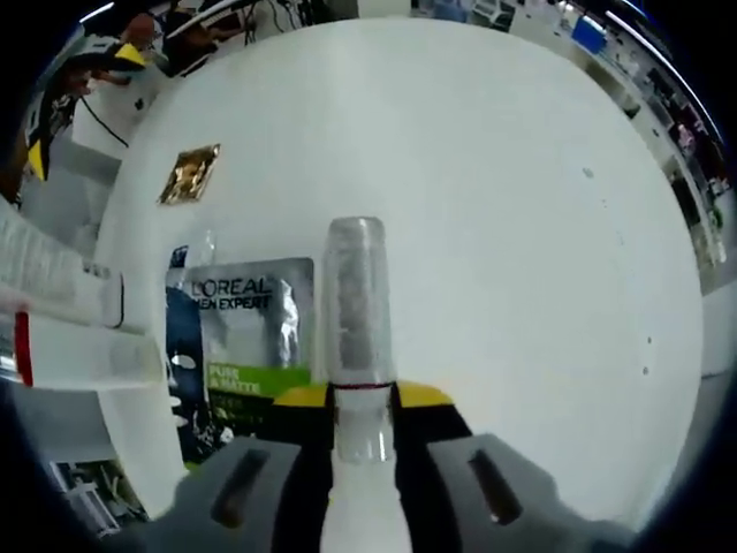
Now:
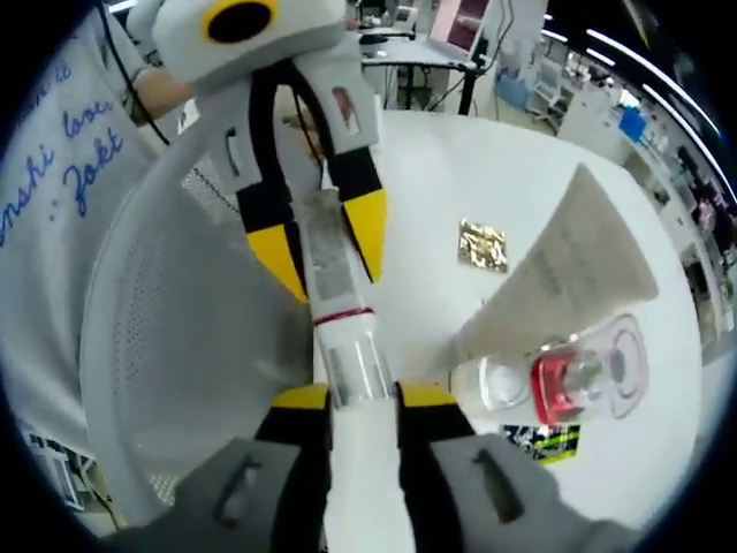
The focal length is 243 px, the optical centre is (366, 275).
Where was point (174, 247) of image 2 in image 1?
out of view
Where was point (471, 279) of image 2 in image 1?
[162, 221]
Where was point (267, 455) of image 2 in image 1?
on the gripper
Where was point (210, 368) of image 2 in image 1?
out of view
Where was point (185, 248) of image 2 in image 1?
out of view
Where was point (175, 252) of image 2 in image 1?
out of view
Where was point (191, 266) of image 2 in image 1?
out of view
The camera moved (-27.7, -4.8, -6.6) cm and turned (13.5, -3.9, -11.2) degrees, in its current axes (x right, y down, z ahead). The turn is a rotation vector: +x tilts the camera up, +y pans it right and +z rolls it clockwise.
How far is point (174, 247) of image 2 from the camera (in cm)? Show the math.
Match in image 1: out of view, so can't triangulate
Depth ≈ 14.3 cm
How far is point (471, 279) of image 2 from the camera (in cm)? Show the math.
Match in image 1: (162, 221)
Lens distortion: too large to triangulate
Depth ≈ 24.5 cm
